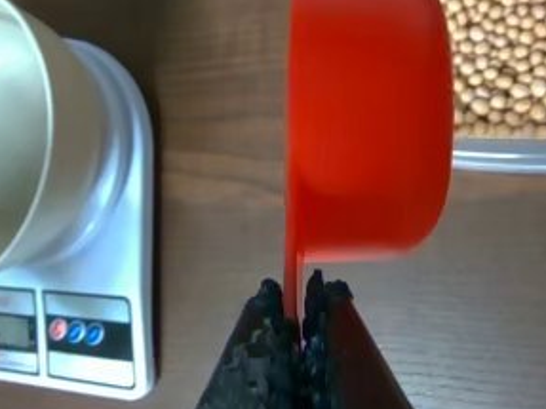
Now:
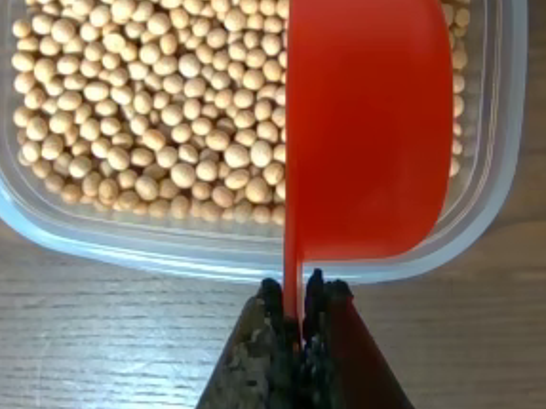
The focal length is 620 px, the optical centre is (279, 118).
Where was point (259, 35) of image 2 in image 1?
[529, 6]
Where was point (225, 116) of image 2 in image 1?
[507, 66]
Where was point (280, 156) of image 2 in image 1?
out of view
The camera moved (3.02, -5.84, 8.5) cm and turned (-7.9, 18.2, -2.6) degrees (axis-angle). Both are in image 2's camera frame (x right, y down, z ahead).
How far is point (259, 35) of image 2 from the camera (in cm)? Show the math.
Same point in image 1: (529, 6)
Lens distortion: small
Without the rotation = (529, 6) rotated by (7.9, -18.2, 2.6) degrees = (330, -67)
Disparity in y = -67 − 35 = -102 px
Pixels from centre = -67 − 118 = -185 px
Depth = (focal length × move down − pixels from centre × move ahead) / disparity = (620 × (-5.84) − (-185) × 8.5) / (-102) = (-3620.8 − (-1572.5)) / (-102) = -2048.3 / (-102) = 20.1 cm
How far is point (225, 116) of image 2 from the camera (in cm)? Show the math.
Same point in image 1: (507, 66)
Lens distortion: small
Without the rotation = (507, 66) rotated by (7.9, -18.2, 2.6) degrees = (307, -11)
Disparity in y = -11 − 116 = -127 px
Pixels from centre = -11 − 118 = -129 px
Depth = (focal length × move down − pixels from centre × move ahead) / disparity = (620 × (-5.84) − (-129) × 8.5) / (-127) = (-3620.8 − (-1096.5)) / (-127) = -2524.3 / (-127) = 19.9 cm
